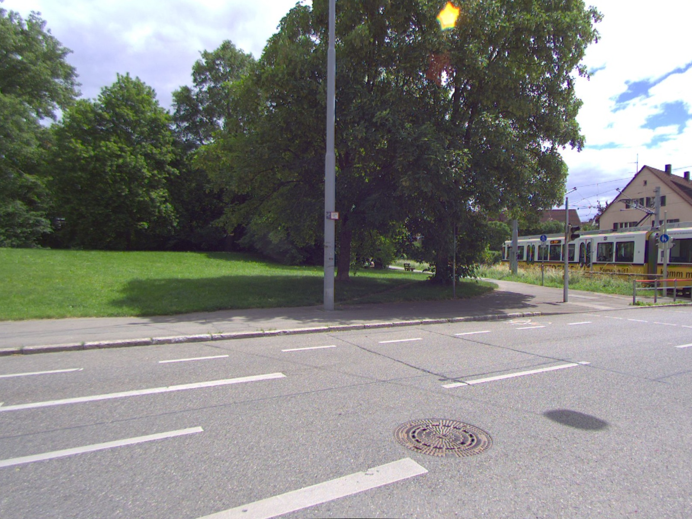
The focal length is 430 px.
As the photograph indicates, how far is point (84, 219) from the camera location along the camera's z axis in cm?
3305

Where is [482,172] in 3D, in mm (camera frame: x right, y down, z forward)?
(4312, -2616, 13278)

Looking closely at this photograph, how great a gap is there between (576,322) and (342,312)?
5.98 m

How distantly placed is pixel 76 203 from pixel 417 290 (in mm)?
29029

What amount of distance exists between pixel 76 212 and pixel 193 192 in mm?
12584

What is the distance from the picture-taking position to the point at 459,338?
8604mm

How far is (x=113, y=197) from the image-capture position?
109ft

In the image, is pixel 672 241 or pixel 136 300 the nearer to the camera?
pixel 136 300

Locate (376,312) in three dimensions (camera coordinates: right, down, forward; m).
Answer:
(0.82, 1.38, 11.44)

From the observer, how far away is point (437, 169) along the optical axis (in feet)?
40.3

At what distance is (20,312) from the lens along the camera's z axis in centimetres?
974

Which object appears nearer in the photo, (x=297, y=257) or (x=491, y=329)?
(x=491, y=329)

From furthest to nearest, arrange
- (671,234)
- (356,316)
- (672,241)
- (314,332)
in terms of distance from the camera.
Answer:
1. (672,241)
2. (671,234)
3. (356,316)
4. (314,332)

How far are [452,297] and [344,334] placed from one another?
774 cm

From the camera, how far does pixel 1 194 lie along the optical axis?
1620 inches

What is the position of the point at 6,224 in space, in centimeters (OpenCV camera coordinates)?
(-2838, -278, 3656)

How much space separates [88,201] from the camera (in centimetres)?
3315

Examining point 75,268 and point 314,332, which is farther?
point 75,268

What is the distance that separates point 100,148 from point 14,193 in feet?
45.9

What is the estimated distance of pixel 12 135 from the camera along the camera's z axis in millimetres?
35337

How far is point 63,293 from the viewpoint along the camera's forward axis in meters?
12.3

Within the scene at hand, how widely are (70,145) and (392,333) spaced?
3439 cm

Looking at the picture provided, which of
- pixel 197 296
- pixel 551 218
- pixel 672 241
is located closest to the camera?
pixel 197 296
